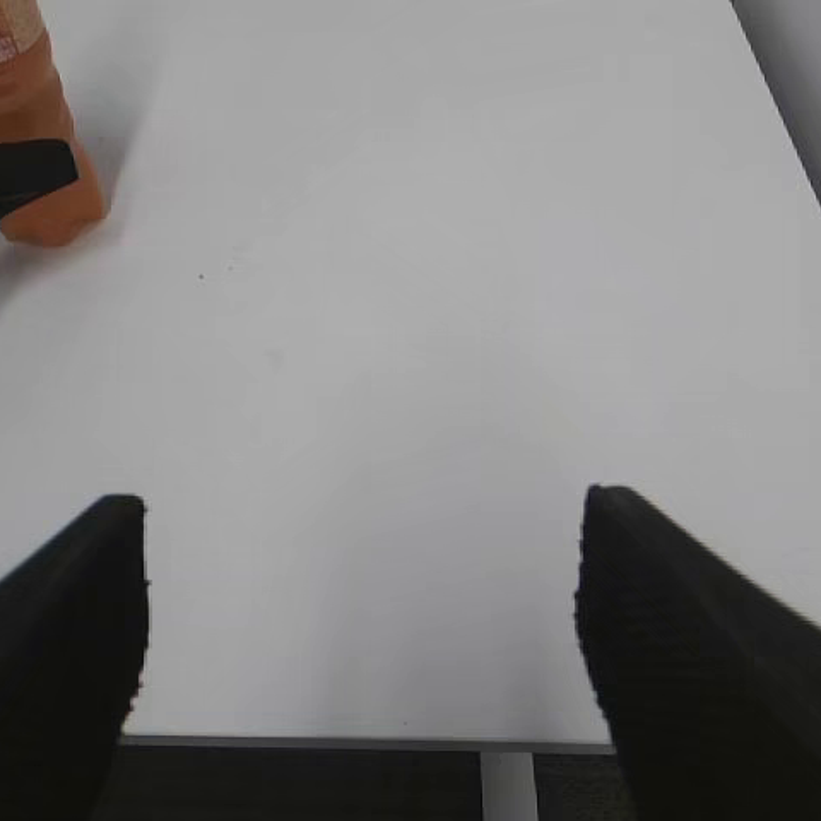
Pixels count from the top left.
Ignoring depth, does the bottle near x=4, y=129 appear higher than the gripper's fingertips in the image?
yes
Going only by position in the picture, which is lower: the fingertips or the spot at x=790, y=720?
the spot at x=790, y=720
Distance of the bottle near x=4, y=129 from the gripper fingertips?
around 37.1 centimeters
